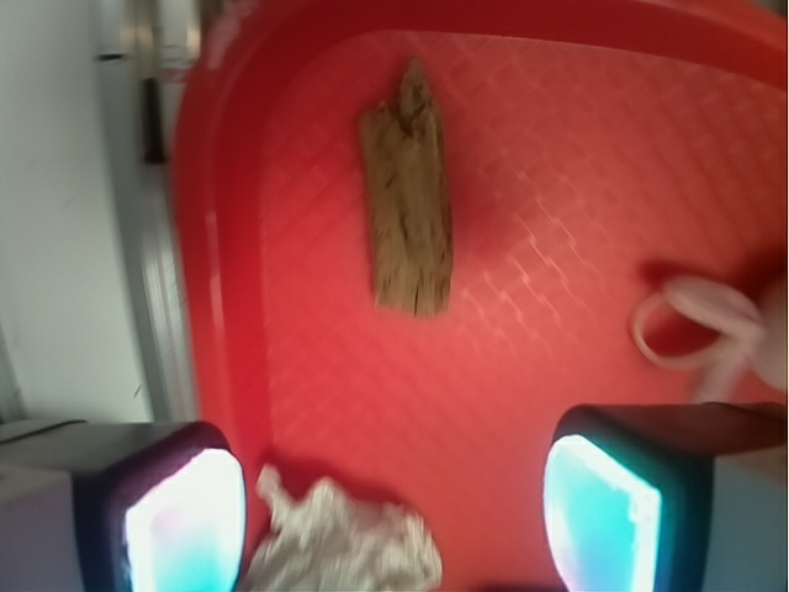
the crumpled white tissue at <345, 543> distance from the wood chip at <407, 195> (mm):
120
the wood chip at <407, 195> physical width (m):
0.02
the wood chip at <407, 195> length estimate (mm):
65
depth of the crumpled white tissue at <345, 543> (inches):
6
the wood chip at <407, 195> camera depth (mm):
112
